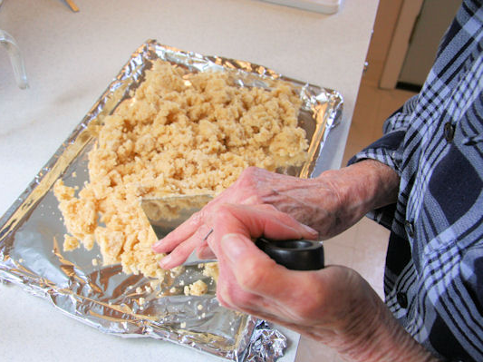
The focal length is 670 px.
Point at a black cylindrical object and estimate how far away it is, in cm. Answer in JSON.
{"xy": [294, 253], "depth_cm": 54.5}
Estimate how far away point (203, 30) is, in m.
1.029
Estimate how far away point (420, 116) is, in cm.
66.9
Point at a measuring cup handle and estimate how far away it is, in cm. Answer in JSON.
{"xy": [11, 49], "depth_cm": 82.5}
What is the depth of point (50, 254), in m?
0.722
